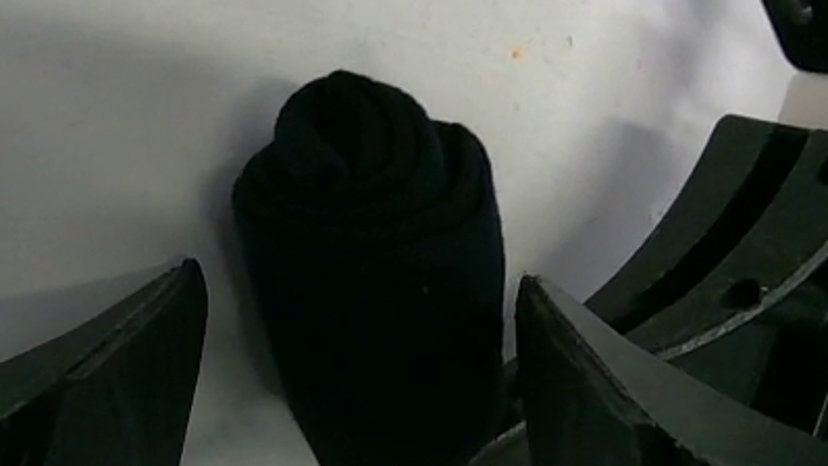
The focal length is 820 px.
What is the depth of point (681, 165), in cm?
27.4
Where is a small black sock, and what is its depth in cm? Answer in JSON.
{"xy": [367, 213], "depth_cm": 14.6}
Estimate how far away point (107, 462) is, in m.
0.101
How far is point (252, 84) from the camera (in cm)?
15.5
